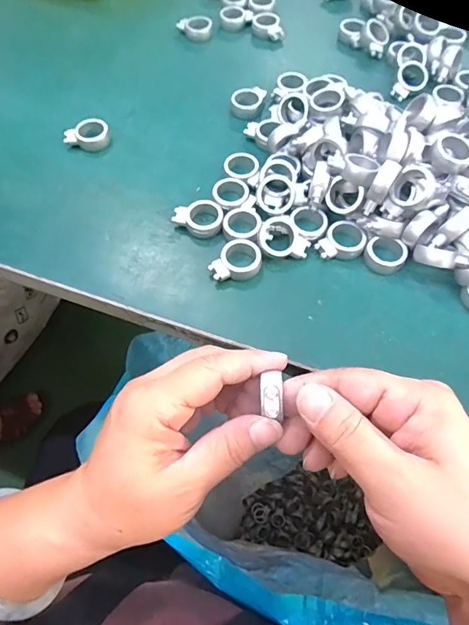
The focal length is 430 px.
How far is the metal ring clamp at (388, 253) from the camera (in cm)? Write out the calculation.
Edge pixels: (363, 255), (408, 255)
True span ≈ 2.9 cm
Span in pixels = 408 - 363 = 45 px
Depth = focal length * true span / span in pixels = 430 * 2.9 / 45 = 27.7 cm
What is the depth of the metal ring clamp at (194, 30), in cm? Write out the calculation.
Edge pixels: (176, 27), (212, 27)
True span ≈ 3.4 cm
Span in pixels = 212 - 176 = 36 px
Depth = focal length * true span / span in pixels = 430 * 3.4 / 36 = 40.6 cm
